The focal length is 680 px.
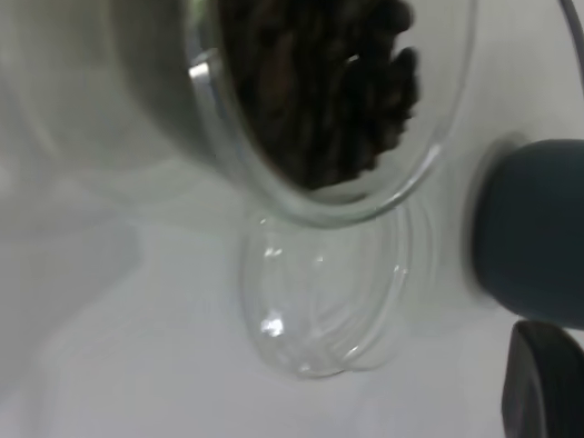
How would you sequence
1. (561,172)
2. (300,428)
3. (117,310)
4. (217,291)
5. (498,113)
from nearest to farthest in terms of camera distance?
(117,310), (217,291), (300,428), (561,172), (498,113)

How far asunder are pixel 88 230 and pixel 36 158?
25mm

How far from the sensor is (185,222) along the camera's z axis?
218 mm

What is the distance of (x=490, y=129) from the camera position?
1.145ft

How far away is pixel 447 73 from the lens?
316mm

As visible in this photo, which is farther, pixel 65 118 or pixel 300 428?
pixel 300 428

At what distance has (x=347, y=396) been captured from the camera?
0.958 ft

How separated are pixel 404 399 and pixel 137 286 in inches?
6.55

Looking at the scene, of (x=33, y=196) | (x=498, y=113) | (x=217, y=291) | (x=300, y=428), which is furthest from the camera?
(x=498, y=113)

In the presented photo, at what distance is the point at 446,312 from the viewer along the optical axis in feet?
1.121

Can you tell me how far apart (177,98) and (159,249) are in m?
0.047

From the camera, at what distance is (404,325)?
31.6 cm

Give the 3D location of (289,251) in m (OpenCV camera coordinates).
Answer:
(-0.001, 0.012, 0.254)

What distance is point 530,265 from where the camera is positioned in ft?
1.028

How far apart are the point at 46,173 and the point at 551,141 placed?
25.1 cm

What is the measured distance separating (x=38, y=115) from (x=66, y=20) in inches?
1.03

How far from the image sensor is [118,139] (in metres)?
0.197

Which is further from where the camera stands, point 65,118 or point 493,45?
point 493,45

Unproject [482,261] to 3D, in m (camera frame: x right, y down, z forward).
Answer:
(0.094, 0.021, 0.333)

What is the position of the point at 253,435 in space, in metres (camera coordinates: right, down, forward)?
(-0.014, 0.080, 0.253)

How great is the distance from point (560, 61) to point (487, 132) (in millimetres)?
91

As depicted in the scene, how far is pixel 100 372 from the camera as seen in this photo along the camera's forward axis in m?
0.204
